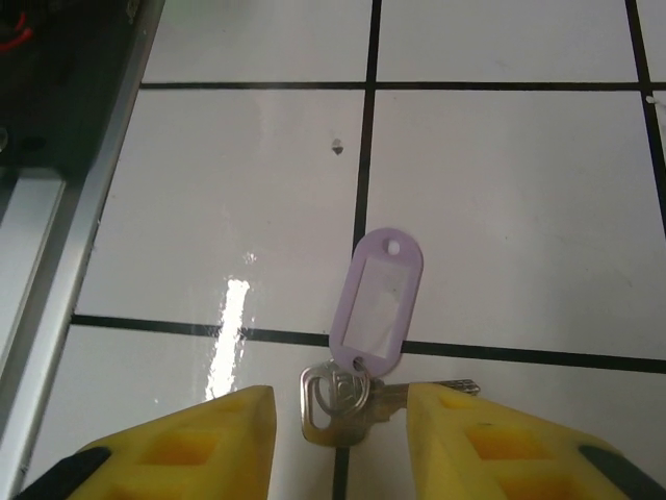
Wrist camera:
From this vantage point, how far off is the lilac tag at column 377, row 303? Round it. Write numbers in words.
five inches
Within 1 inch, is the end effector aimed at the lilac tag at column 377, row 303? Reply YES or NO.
YES
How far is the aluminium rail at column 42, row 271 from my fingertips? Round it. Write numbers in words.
five inches
